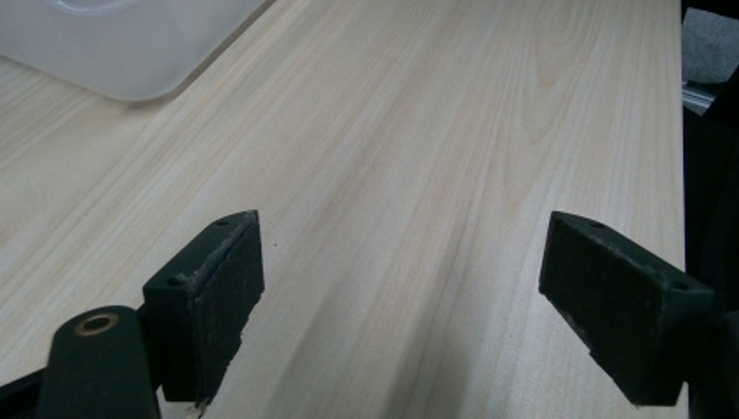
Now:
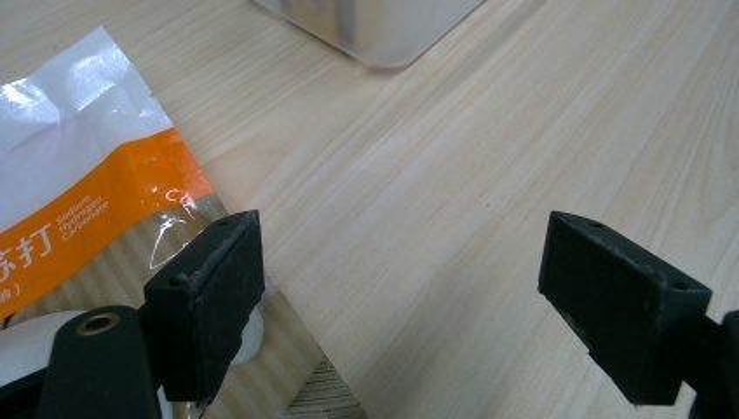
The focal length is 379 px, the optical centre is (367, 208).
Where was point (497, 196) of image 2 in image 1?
[288, 230]
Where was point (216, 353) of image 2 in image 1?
on the gripper
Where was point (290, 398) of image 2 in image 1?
out of view
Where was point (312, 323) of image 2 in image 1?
out of view
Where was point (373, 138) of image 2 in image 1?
[134, 191]
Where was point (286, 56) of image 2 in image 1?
[16, 105]
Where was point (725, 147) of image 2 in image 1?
[524, 121]
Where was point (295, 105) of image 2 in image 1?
[26, 168]
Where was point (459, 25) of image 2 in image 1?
[242, 34]
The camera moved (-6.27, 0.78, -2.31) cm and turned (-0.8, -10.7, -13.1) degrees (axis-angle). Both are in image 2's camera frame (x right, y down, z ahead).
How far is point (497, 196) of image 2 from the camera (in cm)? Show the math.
In image 1: (288, 230)
Lens distortion: small
With the camera's turn undone = (288, 230) rotated by (0.8, 10.7, 13.1) degrees = (357, 214)
Disparity in x = 357 - 497 = -140 px
Pixels from centre = 357 - 367 = -10 px
Depth = (focal length × move right - pixels from centre × move ahead) / disparity = (379 × (-6.27) - (-10) × (-2.31)) / (-140) = (-2376.33 - 23.1) / (-140) = -2399.43 / (-140) = 17.1 cm
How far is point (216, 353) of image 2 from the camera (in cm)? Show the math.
In image 1: it moves with the camera, so can't triangulate
Estimated depth ≈ 7.0 cm
